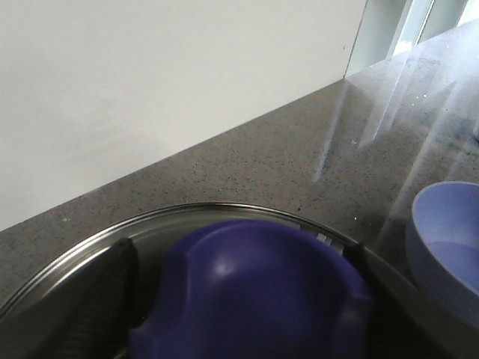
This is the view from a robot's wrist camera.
Quick sanity check: is the light-blue bowl located at x=443, y=227 closer than 100 mm to the end effector tips? -> no
